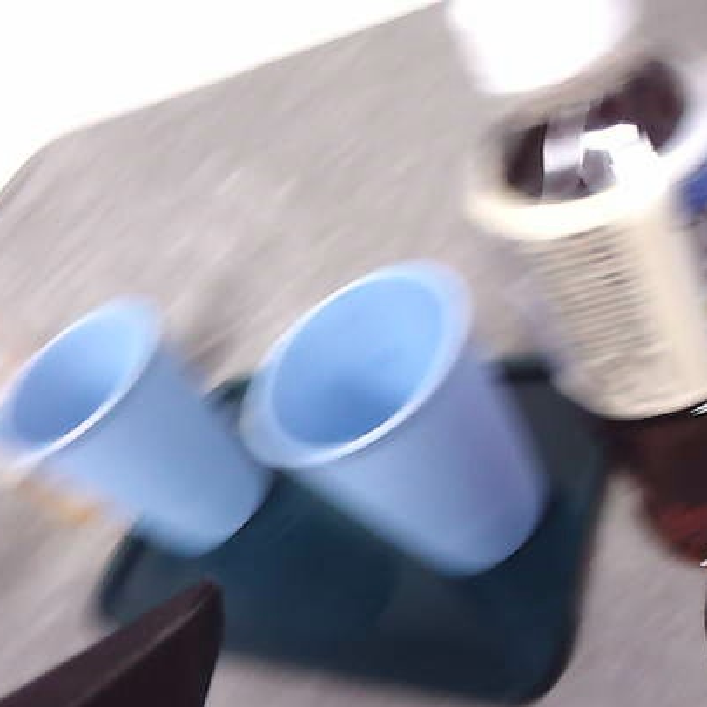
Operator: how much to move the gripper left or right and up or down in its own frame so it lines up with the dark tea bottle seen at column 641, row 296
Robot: 4.0 cm to the right / 3.2 cm up
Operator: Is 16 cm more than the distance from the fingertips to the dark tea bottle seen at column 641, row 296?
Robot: Yes
